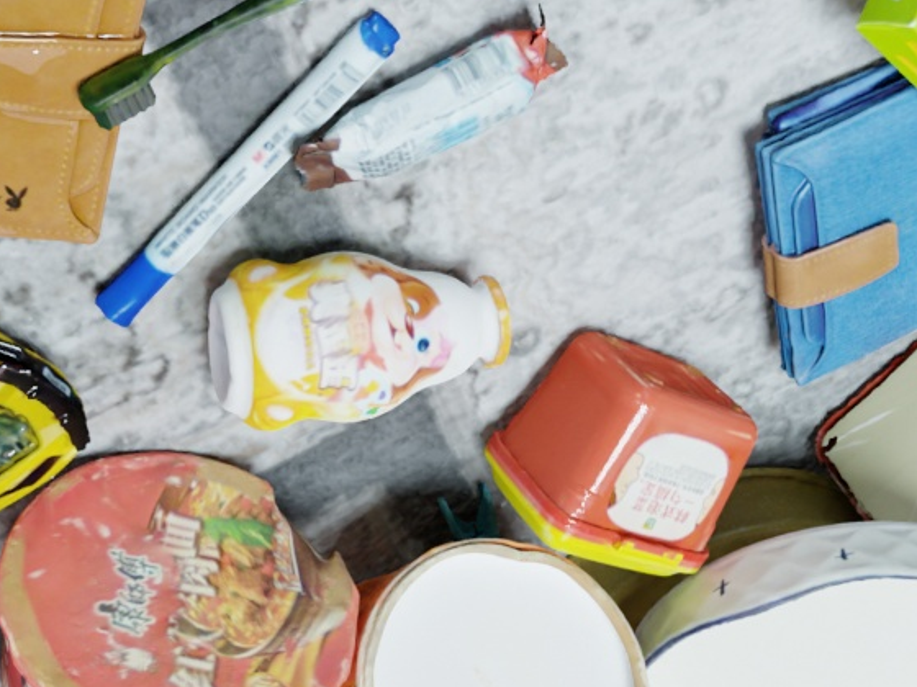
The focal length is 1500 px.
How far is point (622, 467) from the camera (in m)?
0.591
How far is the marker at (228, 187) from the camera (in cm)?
52.5
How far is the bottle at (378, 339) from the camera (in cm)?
55.6
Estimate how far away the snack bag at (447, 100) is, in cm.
52.2
